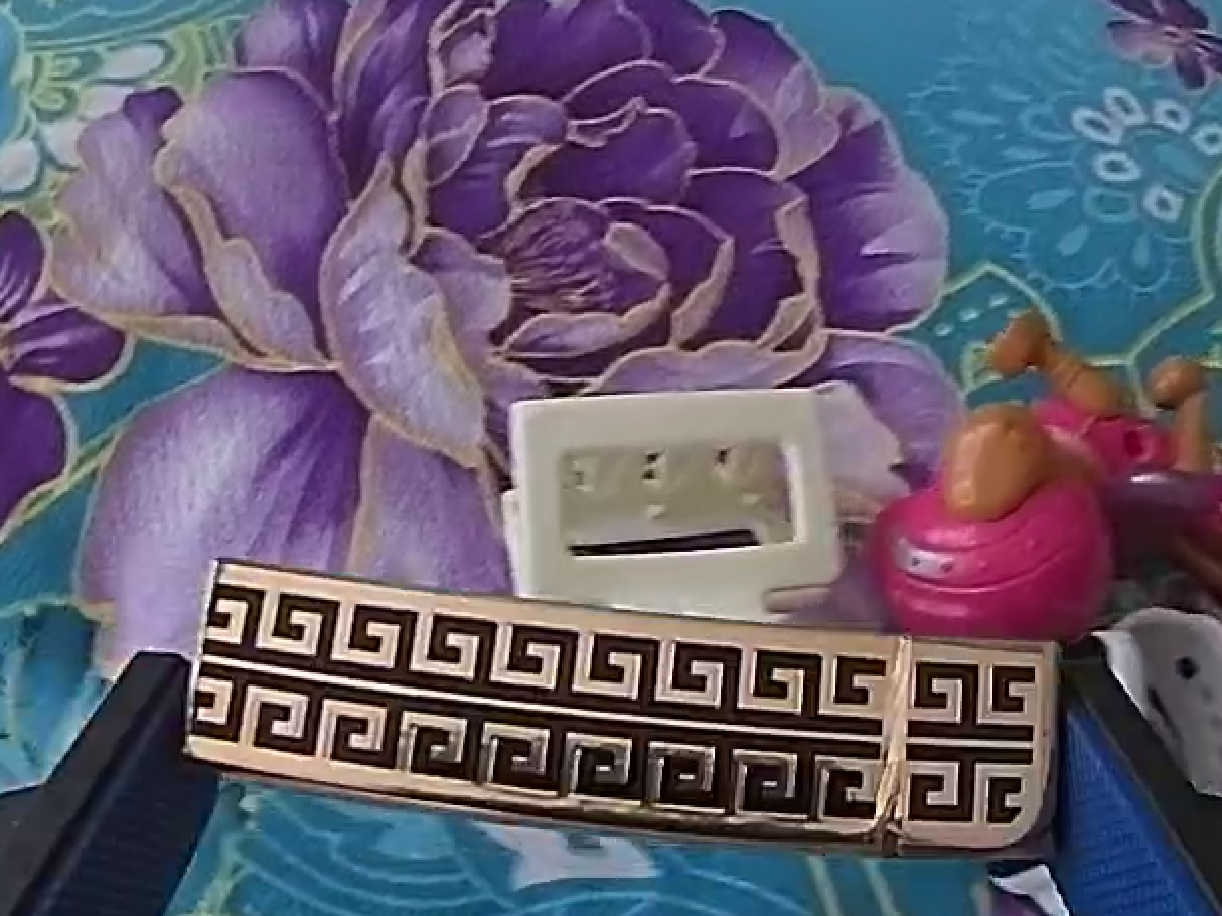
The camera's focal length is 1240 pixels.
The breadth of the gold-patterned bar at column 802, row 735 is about 1.9 cm.
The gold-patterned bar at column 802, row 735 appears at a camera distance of 10.4 cm.
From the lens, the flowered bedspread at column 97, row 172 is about 25.5 cm away.
